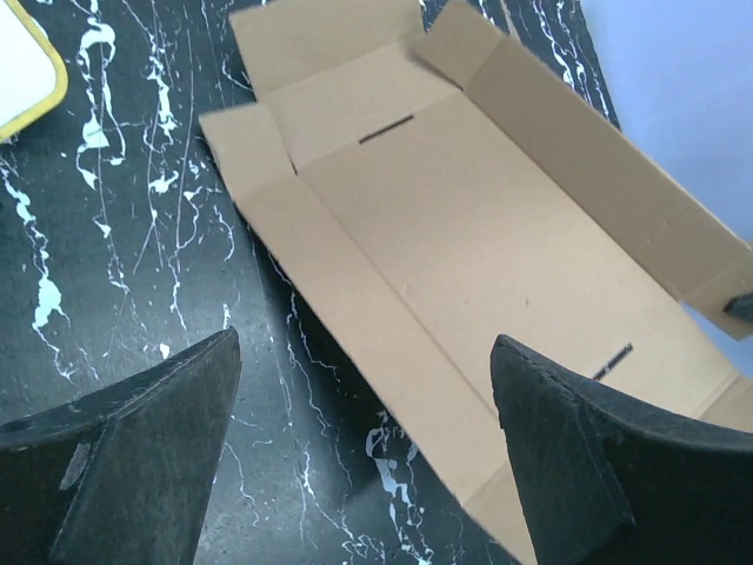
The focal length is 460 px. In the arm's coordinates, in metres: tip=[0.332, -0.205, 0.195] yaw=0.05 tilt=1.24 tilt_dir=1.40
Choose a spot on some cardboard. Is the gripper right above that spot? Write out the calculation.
Cardboard: pixel (440, 197)
Going straight down, the gripper lands at: (214, 385)
Offset right in the picture: about 0.147 m
Offset up in the picture: about 0.153 m
Picture right, in the arm's axes = (cos(yaw), sin(yaw)) = (cos(0.05), sin(0.05)) = (0.999, 0.050)
Picture up, in the arm's axes = (-sin(yaw), cos(yaw)) = (-0.050, 0.999)
Move = offset right * picture right + offset up * picture up = 0.147 * (0.999, 0.050) + 0.153 * (-0.050, 0.999) = (0.139, 0.160) m
Target = tip + move = (0.332, -0.205) + (0.139, 0.160) = (0.471, -0.045) m
Distance to move = sqrt(0.139^2 + 0.160^2) = 0.212 m
Lined up (within 0.02 m)? 0.212 >= 0.02, so no
